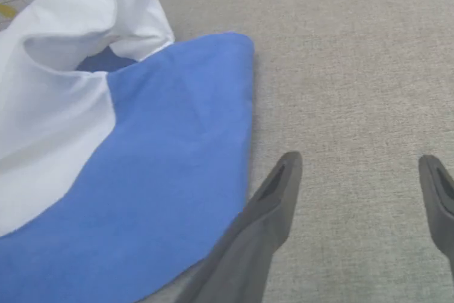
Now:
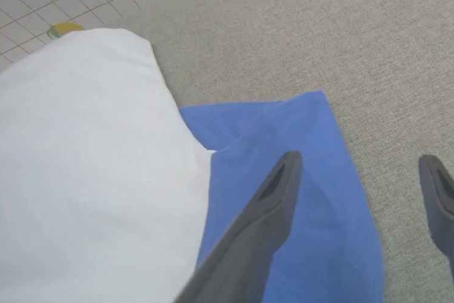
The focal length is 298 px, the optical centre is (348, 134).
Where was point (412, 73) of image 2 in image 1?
out of view
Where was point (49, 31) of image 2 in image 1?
out of view
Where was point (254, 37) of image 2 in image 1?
out of view
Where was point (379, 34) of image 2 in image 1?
out of view
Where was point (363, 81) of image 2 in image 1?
out of view
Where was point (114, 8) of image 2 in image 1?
out of view
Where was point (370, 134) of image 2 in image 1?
out of view
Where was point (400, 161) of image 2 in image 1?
out of view
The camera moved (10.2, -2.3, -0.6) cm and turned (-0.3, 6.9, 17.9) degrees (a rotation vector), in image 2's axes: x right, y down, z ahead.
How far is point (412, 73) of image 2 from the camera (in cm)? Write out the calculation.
Same point in image 1: out of view, so can't triangulate
Depth ≈ 20.8 cm
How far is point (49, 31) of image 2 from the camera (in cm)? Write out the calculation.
Same point in image 1: out of view, so can't triangulate
Depth ≈ 69.0 cm
